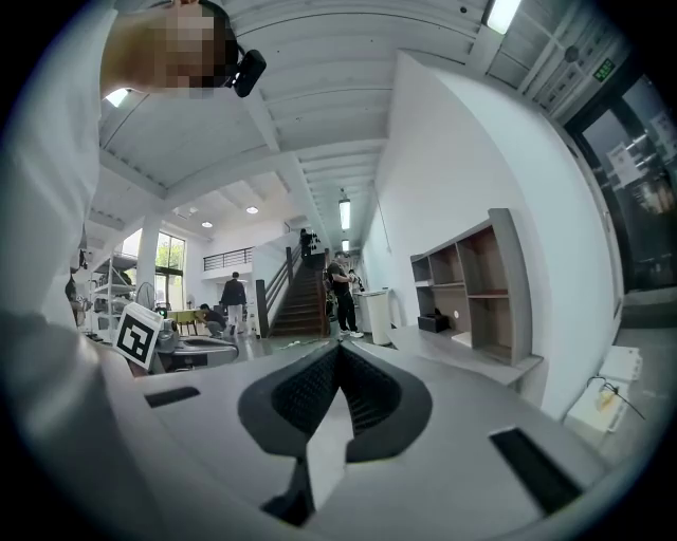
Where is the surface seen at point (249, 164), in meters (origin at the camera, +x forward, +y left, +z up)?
(1.610, 1.120, 1.207)

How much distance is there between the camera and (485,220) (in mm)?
594

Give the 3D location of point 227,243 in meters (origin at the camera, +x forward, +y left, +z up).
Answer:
(5.219, 4.211, 0.732)

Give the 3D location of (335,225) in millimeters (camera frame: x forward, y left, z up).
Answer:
(4322, 142, 1036)

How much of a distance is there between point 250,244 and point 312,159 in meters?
4.327

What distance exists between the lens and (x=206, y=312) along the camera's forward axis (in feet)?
10.625

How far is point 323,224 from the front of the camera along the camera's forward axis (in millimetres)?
4097

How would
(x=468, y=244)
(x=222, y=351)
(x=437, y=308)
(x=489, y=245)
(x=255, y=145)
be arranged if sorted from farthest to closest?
(x=255, y=145) > (x=437, y=308) > (x=468, y=244) > (x=489, y=245) > (x=222, y=351)

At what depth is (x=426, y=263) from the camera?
50.77 inches

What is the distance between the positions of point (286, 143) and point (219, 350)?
83.98 inches

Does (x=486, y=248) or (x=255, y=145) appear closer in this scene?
(x=486, y=248)

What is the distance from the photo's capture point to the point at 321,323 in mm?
3453

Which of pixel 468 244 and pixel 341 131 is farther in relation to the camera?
pixel 341 131

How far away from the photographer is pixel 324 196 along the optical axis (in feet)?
9.716

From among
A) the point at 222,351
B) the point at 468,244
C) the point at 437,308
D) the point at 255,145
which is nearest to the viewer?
the point at 222,351

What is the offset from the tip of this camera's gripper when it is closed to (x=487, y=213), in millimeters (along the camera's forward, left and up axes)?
(493, -718, 293)

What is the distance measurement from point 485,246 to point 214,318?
4940mm

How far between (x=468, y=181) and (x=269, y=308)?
4133 mm

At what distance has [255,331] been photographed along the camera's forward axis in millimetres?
3371

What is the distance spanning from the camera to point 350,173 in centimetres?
243.4

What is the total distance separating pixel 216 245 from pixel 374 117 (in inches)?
254.60

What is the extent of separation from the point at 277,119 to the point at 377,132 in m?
1.133

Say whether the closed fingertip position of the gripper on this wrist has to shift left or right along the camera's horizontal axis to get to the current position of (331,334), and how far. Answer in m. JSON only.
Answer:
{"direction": "left", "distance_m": 0.186}

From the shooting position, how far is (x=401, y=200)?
165.2 cm

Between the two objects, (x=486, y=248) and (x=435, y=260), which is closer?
(x=486, y=248)

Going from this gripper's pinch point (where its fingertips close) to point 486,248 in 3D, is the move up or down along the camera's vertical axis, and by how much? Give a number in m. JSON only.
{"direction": "up", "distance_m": 0.125}

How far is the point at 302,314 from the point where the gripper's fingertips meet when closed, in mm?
3999
